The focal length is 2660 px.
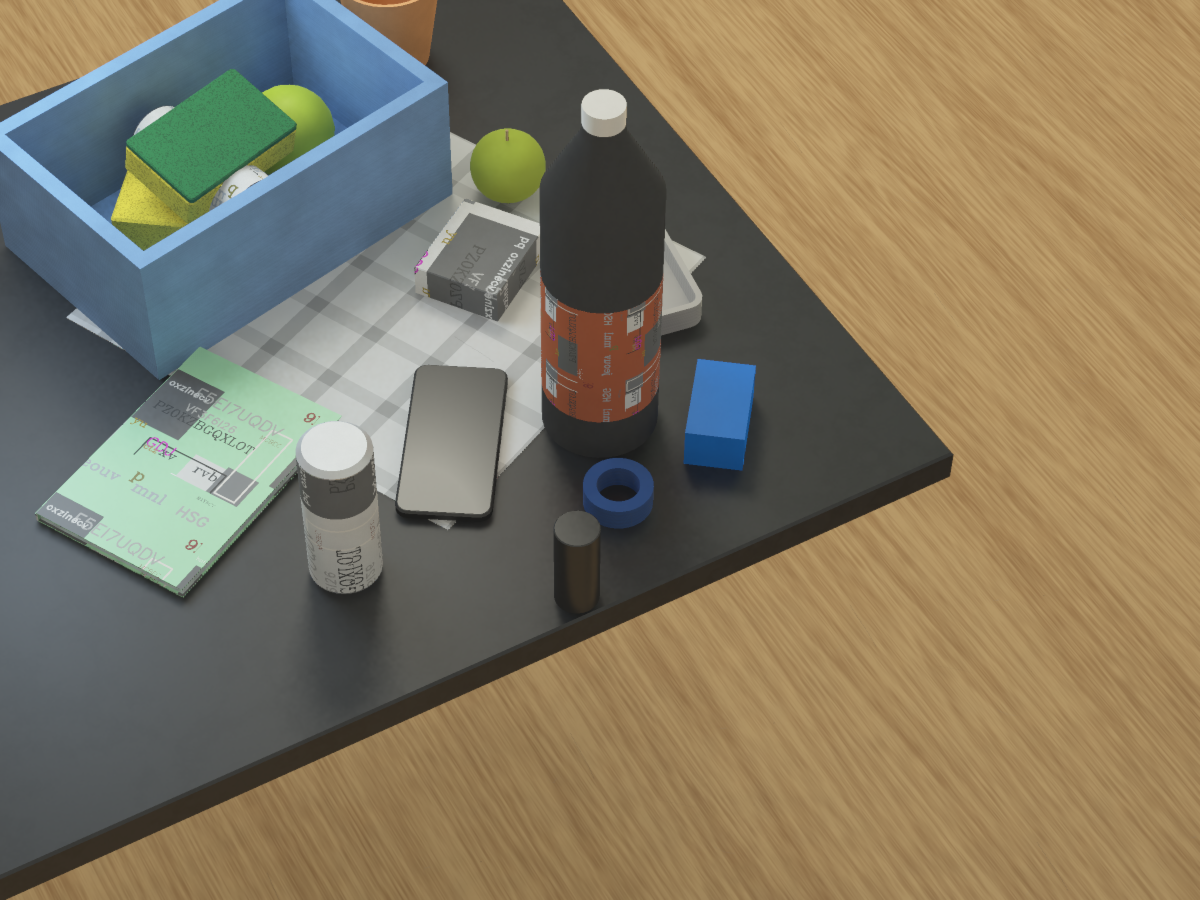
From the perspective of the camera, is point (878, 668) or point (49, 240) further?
point (878, 668)

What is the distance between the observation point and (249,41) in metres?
2.176

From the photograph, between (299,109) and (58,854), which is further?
(299,109)

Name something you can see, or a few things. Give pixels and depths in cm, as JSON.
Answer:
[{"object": "book", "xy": [186, 471], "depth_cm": 196.1}, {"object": "block", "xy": [719, 414], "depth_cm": 196.9}]

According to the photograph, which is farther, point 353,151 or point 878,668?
point 878,668

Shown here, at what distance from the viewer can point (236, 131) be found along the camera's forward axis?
2.072 m

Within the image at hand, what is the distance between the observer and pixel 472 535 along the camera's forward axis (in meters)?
1.936

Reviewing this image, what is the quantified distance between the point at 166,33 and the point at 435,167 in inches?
9.36

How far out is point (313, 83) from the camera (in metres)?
2.219

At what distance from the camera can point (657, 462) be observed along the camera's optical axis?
1.984 m

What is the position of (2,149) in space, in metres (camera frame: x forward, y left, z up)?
(2.024, 0.455, 0.229)

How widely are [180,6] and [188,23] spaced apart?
1.448 metres

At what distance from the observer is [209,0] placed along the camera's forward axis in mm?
3540

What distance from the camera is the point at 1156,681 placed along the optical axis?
9.258ft

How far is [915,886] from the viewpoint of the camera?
2654 mm

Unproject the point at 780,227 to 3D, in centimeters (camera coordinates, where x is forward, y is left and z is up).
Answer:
(326.7, -22.2, 27.3)

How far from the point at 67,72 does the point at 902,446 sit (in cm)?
177.9

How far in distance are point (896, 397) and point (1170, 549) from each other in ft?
3.307
